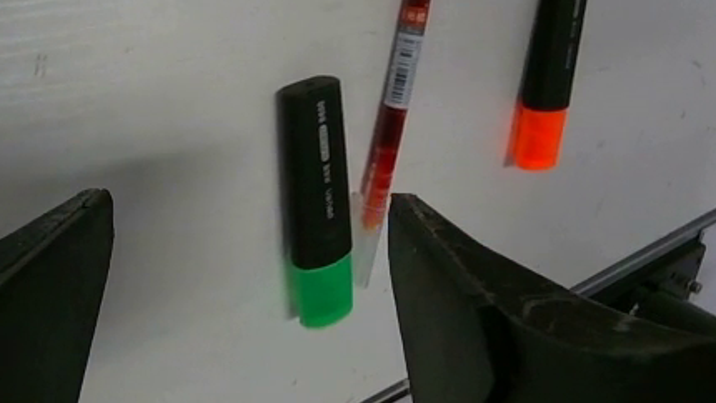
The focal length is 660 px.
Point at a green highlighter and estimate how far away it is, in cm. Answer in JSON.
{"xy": [310, 102], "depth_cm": 23.0}
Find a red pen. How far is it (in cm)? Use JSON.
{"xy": [413, 10], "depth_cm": 25.0}
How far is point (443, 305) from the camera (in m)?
0.099
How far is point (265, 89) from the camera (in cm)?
23.0
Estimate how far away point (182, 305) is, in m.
0.244
